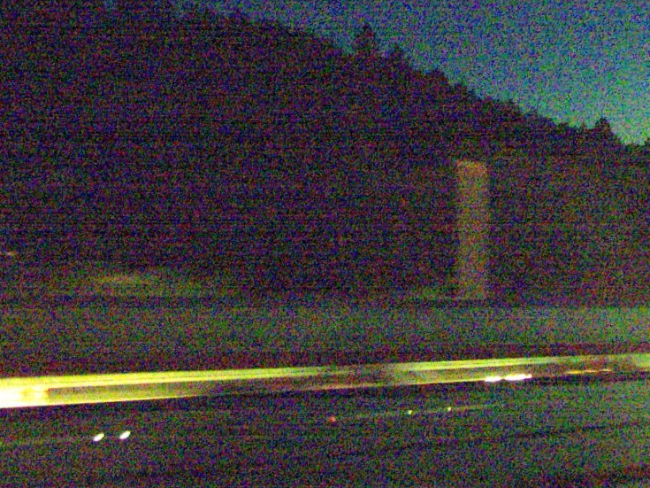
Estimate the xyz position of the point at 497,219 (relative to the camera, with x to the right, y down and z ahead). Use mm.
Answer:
(11147, -1472, 58062)

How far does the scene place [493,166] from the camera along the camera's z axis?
5799cm

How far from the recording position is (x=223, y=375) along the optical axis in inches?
124

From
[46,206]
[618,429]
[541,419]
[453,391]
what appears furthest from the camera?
[46,206]

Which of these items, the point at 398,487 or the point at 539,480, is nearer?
the point at 398,487

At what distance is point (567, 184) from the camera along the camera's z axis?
6235 cm

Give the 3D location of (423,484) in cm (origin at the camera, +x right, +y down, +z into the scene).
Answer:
(34, 82, 309)

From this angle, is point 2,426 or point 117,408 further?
point 117,408

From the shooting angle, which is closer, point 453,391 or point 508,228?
point 453,391

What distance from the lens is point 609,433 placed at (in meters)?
3.68

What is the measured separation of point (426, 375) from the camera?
12.9 feet

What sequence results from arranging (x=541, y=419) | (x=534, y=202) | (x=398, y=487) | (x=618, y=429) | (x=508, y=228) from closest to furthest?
1. (x=398, y=487)
2. (x=541, y=419)
3. (x=618, y=429)
4. (x=508, y=228)
5. (x=534, y=202)

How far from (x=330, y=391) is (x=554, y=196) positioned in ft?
194

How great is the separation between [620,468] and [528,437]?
0.56 metres

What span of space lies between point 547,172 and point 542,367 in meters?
56.8

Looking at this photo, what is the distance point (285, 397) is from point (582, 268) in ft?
192

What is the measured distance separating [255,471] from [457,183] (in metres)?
55.4

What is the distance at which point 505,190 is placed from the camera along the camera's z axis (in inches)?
2541

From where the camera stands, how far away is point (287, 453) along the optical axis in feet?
8.95

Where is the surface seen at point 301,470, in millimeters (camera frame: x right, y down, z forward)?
(-78, 697, 2763)

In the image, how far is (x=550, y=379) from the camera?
142 inches

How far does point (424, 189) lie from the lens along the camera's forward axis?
206 feet

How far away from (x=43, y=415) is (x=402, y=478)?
132 cm
